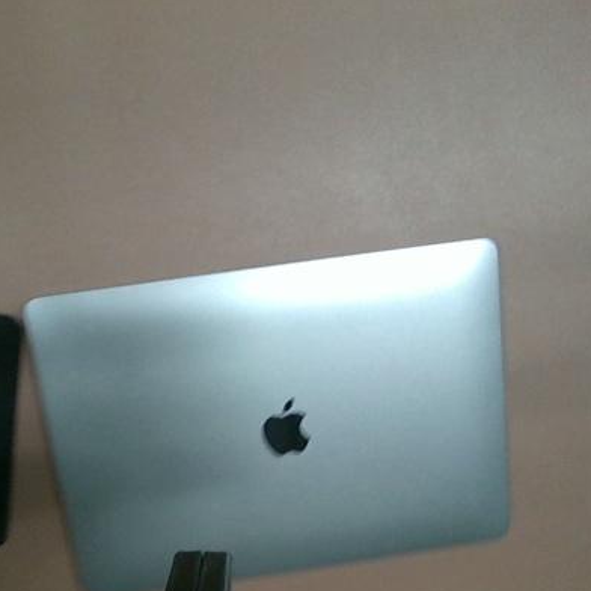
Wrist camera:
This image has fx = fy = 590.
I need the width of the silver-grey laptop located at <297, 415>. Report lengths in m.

0.208 m.

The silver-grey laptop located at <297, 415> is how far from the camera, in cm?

38.8 cm.

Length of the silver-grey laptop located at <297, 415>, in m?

0.303 m.

